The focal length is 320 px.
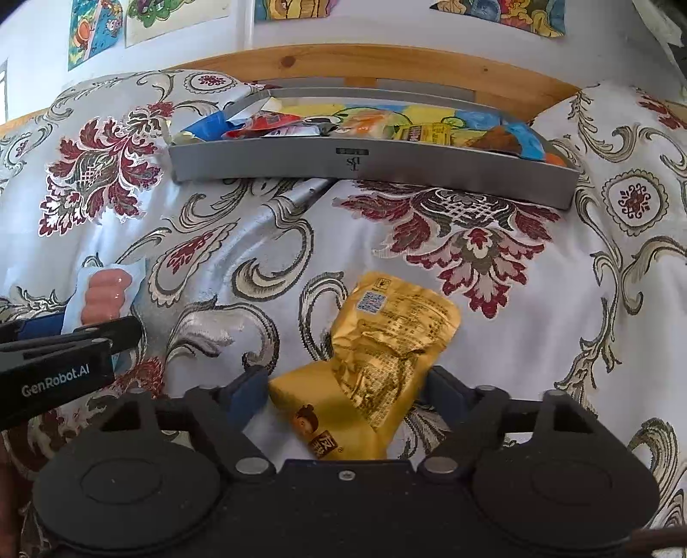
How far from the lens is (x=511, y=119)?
346 millimetres

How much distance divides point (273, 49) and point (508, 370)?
0.506 m

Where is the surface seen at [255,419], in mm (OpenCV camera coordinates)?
(-44, 59, 142)

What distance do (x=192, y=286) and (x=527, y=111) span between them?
0.485 m

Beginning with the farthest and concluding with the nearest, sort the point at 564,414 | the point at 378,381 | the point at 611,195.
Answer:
the point at 611,195
the point at 378,381
the point at 564,414

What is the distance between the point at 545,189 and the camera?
208 millimetres

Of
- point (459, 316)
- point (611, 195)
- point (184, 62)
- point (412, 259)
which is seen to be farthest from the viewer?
point (184, 62)

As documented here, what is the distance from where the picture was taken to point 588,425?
63mm

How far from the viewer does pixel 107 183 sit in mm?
227

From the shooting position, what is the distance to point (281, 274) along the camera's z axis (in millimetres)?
176

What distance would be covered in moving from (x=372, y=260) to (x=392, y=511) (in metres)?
0.154

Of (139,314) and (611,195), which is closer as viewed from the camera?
(139,314)

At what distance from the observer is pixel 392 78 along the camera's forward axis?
0.380 metres

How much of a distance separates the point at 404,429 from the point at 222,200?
23.1 centimetres

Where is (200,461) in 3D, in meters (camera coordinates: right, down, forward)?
(-0.029, 0.033, 0.053)

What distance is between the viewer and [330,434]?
125 mm

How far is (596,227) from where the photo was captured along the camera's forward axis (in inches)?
7.01

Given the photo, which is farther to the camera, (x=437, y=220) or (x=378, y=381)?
(x=437, y=220)

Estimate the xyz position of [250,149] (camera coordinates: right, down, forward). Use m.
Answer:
(-0.077, -0.116, 0.227)

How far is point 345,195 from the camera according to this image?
21.9cm

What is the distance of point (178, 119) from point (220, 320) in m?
0.268

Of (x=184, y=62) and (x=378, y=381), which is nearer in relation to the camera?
(x=378, y=381)

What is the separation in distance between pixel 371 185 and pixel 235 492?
8.73 inches
